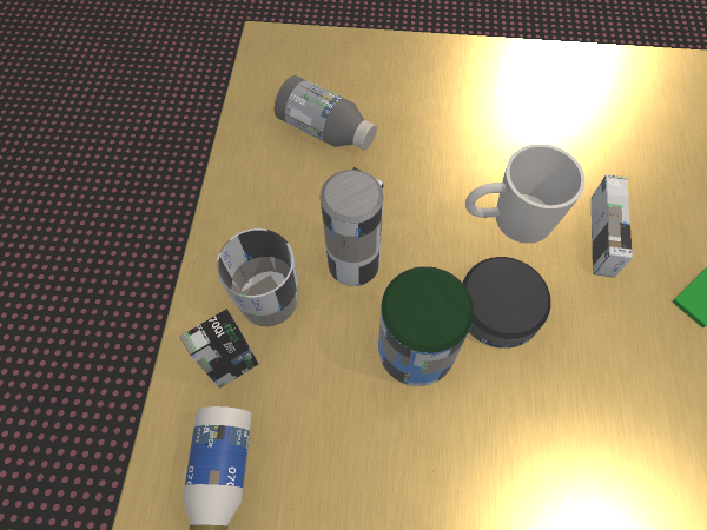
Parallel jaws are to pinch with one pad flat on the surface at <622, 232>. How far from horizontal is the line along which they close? 90°
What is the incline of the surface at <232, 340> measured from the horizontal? 90°
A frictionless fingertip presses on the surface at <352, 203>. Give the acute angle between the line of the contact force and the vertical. 0°
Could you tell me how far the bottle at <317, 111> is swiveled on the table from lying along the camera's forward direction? 56°
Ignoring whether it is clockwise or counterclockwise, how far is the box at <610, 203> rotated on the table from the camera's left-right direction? 80°
